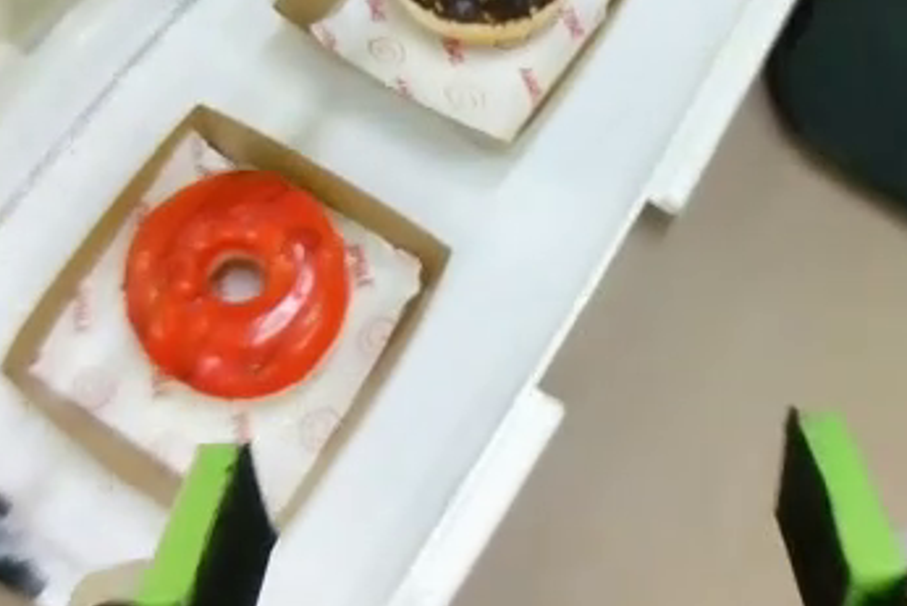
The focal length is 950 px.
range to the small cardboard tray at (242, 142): 16 inches
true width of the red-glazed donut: 3 inches
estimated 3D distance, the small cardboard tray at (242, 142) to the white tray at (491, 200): 4 inches
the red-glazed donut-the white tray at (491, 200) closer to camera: The red-glazed donut
